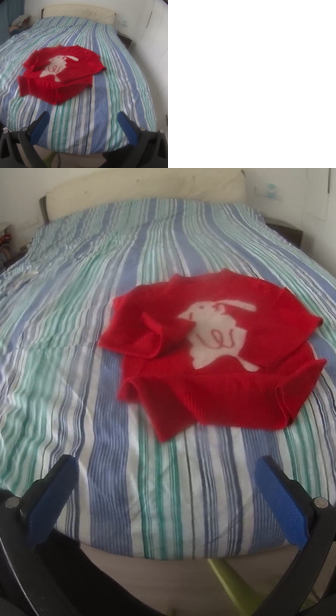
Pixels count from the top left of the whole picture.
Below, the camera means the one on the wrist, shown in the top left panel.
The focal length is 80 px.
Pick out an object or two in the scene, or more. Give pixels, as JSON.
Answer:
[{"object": "cream headboard", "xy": [79, 11]}]

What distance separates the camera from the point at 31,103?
24.0 cm

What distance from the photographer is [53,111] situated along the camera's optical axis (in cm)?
23.9

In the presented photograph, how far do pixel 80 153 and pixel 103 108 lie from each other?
0.182m

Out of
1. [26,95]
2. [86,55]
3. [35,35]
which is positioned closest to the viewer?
[26,95]

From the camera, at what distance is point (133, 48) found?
1451mm

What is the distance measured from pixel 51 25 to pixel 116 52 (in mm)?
1283

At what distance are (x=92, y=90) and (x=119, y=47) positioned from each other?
58.1 cm

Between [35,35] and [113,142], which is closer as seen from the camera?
[113,142]

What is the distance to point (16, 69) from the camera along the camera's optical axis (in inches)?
13.16

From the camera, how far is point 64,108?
251 mm

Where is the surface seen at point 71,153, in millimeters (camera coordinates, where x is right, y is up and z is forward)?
(-40, -230, 185)

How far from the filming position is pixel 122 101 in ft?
1.003

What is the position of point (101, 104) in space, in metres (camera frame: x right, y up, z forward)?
(0.065, -0.076, 0.284)

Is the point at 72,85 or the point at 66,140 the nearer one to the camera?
the point at 66,140

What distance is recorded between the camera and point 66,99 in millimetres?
261

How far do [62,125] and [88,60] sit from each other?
34.3 centimetres

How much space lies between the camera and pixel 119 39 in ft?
3.088
